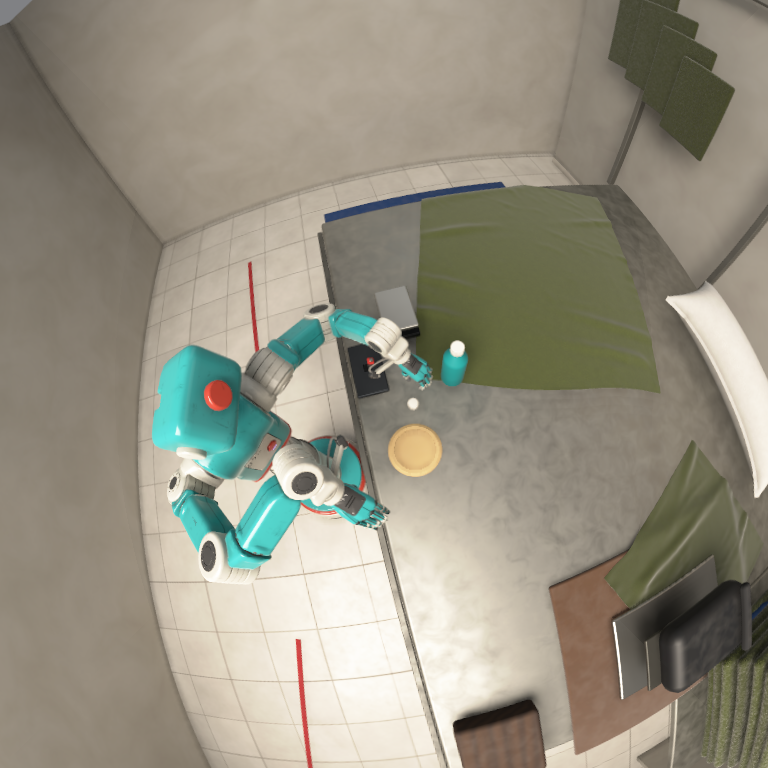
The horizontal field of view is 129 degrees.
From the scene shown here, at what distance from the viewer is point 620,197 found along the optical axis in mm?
1168

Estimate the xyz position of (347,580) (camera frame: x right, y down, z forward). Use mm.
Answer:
(-174, 935, 1440)

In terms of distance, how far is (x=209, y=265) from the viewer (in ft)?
7.542

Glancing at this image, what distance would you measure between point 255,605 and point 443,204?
205.0 cm

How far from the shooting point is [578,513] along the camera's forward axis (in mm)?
756

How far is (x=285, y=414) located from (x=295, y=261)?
1082 mm

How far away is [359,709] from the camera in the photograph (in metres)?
1.160

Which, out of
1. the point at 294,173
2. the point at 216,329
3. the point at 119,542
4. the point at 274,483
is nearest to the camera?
the point at 274,483

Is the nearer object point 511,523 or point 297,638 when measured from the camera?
point 511,523

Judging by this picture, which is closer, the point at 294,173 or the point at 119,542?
the point at 119,542

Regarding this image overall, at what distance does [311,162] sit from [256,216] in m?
0.629

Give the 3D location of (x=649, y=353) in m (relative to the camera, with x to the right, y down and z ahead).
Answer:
(0.873, -0.100, 0.888)

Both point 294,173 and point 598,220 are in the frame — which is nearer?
point 598,220

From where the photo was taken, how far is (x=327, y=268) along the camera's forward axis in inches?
46.57

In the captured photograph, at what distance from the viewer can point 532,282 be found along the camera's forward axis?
102.3cm

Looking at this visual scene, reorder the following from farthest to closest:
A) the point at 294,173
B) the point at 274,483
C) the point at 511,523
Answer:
the point at 294,173 → the point at 511,523 → the point at 274,483

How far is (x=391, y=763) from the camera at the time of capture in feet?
3.270

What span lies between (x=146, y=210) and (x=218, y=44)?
4.920ft

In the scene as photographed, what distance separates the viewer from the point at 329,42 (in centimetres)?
138.6

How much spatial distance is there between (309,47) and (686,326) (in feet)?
8.304

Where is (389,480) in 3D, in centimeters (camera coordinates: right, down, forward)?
(1.4, 24.6, 84.8)

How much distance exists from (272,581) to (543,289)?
175.1 centimetres

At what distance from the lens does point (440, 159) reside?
2.477 metres
